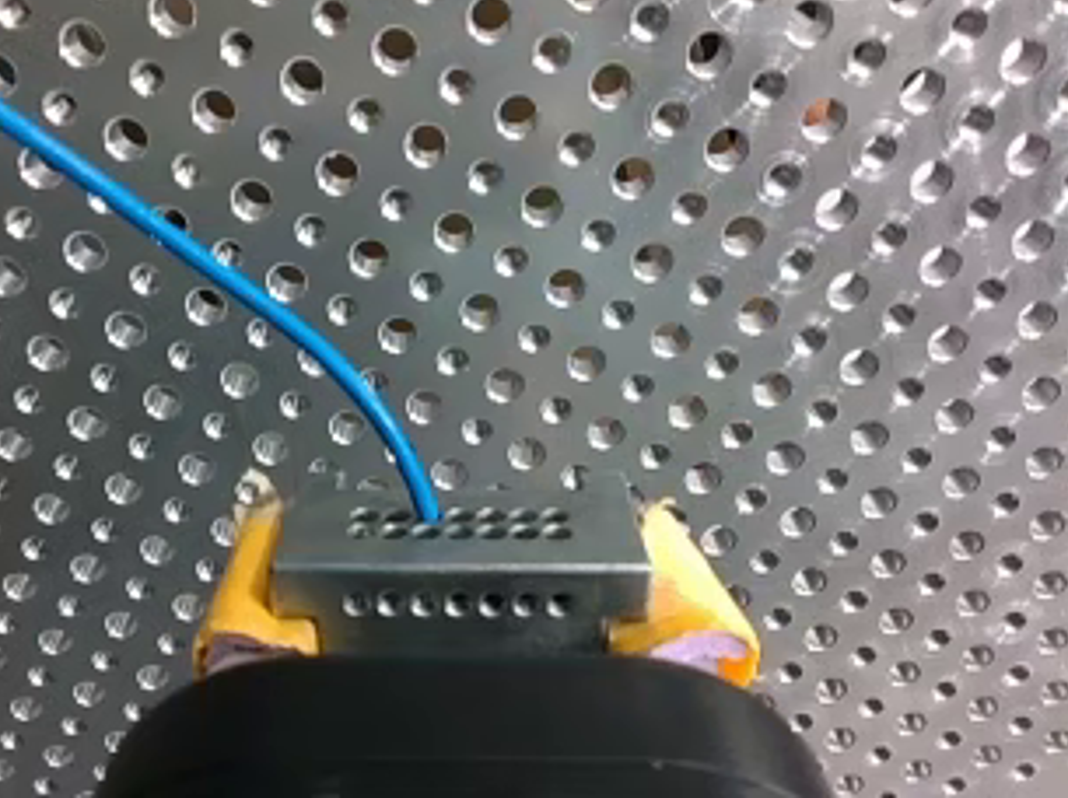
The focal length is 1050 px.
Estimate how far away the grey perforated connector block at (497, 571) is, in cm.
11.2
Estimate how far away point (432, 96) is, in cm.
21.8
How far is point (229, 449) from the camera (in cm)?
26.0
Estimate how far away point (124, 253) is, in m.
0.24
